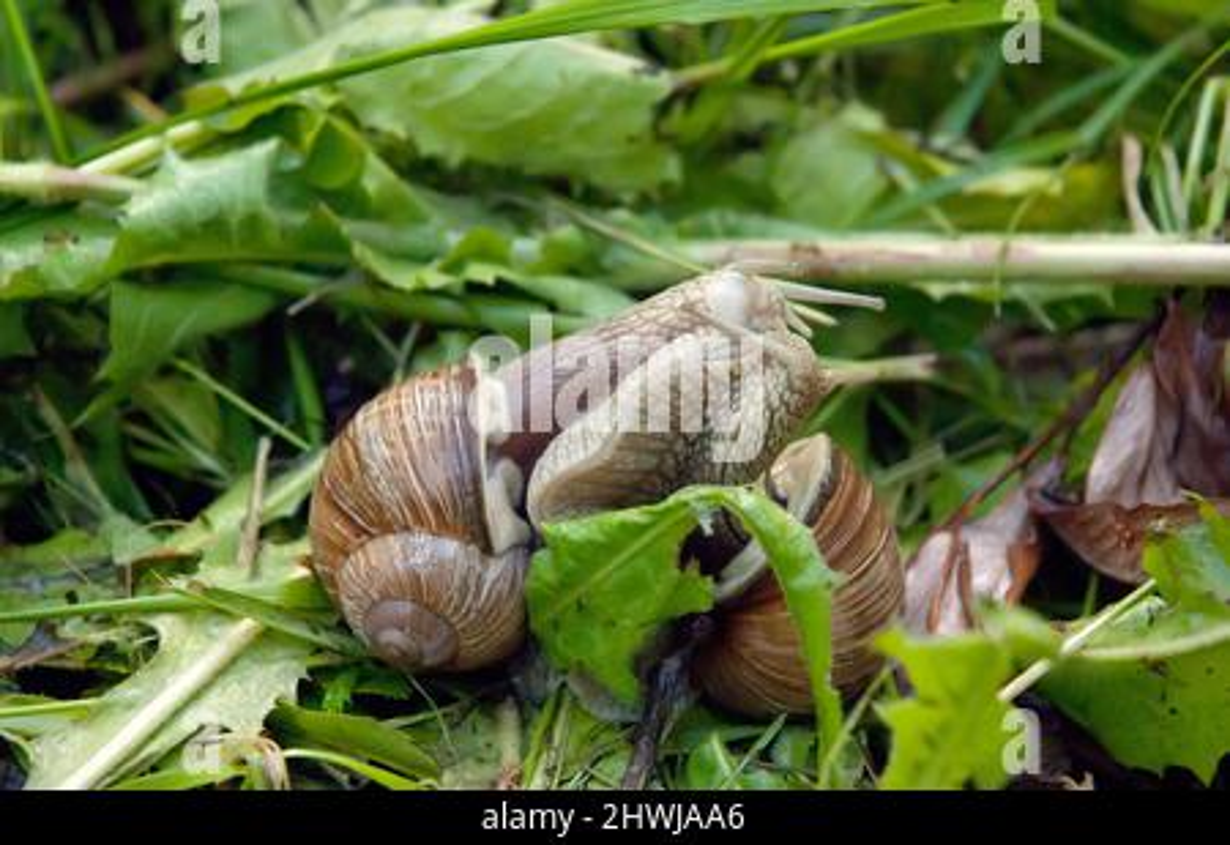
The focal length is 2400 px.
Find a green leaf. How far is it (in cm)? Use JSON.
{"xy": [654, 589], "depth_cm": 30.6}
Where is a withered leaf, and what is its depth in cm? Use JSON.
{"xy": [971, 567], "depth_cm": 33.9}
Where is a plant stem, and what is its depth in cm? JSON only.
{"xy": [162, 706], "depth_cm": 31.0}
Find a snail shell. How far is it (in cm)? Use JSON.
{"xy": [422, 529], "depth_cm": 31.2}
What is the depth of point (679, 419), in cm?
30.7
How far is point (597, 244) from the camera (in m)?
0.381
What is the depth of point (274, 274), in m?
0.362
